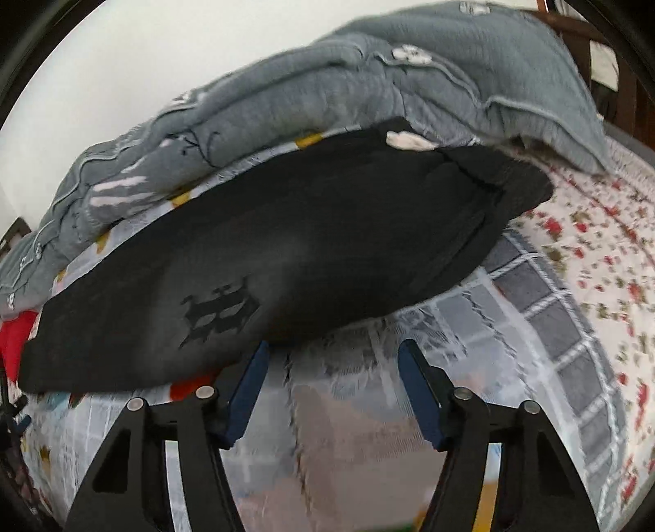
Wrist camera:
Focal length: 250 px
Note to self: check how much farther the spot at pixel (178, 182) is from the camera than the spot at pixel (334, 284).
A. 0.196 m
B. 0.089 m
=> A.
what is distance of the spot at pixel (323, 119) to the camera
A. 0.659 m
B. 0.322 m
C. 0.225 m
D. 0.460 m
=> B.
The spot at pixel (423, 423) vs the spot at pixel (483, 395), which is nearer the lens?
A. the spot at pixel (483, 395)
B. the spot at pixel (423, 423)
=> B.
Between the spot at pixel (483, 395) and the spot at pixel (423, 423), how far is it?
A. 0.083 m
B. 0.049 m
=> B.
Is it the case that the spot at pixel (507, 306) is closer to the camera than the spot at pixel (346, 104)?
A. No
B. Yes
=> B.
So how far is the spot at pixel (178, 182) from the spot at pixel (323, 119)?
A. 0.256 m
B. 0.128 m
=> A.
